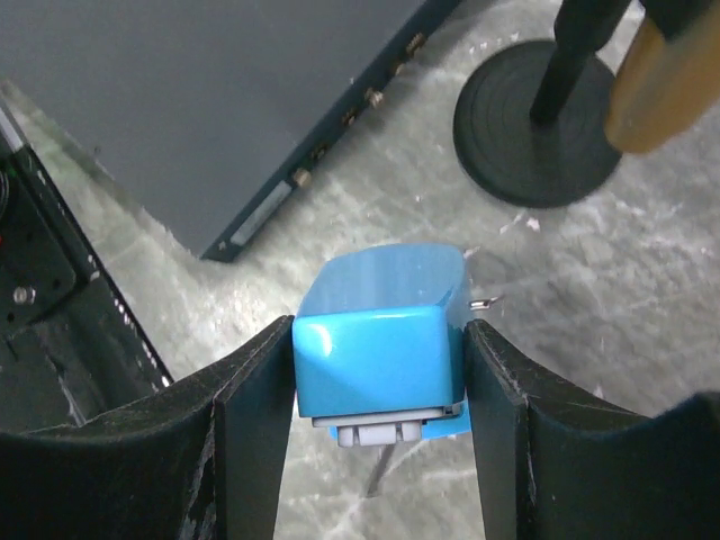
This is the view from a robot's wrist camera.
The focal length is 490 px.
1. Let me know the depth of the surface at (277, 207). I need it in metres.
approximately 0.327 m
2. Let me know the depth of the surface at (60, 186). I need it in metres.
approximately 0.373 m
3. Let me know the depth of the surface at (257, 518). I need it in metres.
approximately 0.106 m
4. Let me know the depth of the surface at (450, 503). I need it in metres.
approximately 0.299 m
